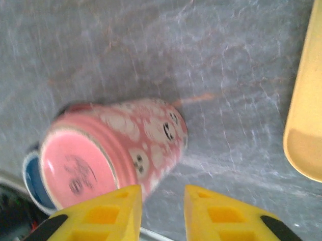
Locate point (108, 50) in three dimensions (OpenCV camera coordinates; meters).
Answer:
(-0.063, -0.086, 0.241)

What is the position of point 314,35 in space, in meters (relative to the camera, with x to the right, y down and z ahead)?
(0.123, -0.068, 0.156)

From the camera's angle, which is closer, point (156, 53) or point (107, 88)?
point (156, 53)

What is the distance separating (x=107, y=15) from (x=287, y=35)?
190mm

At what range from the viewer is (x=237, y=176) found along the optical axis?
208mm

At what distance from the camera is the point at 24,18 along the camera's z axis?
0.948 ft

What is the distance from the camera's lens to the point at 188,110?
215 millimetres

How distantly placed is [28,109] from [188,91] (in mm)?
272

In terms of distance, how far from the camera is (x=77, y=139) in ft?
0.412

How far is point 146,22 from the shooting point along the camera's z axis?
0.215 meters

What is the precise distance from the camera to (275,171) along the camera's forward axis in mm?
191

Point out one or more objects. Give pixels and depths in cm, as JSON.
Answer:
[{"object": "mug", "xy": [112, 151], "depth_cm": 11.9}]

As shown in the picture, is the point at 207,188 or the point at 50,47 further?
the point at 50,47

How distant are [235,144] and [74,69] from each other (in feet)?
0.738

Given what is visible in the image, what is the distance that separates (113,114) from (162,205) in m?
0.164

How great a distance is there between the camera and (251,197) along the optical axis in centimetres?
20.6

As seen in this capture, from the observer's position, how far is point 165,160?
16.1 cm

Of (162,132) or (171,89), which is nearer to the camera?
(162,132)
